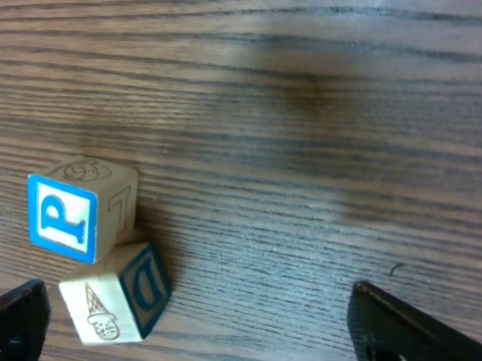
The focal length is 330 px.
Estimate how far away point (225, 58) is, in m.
0.113
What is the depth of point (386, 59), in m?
0.099
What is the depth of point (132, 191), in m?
0.135
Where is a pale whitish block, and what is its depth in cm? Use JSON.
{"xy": [82, 191], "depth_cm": 11.2}
